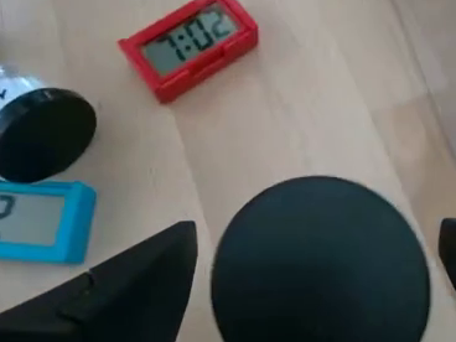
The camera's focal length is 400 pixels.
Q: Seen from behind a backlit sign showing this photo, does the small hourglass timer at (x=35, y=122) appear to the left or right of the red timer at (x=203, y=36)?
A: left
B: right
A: B: right
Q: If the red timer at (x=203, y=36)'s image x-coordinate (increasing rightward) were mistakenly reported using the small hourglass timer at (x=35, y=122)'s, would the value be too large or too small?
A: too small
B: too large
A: A: too small
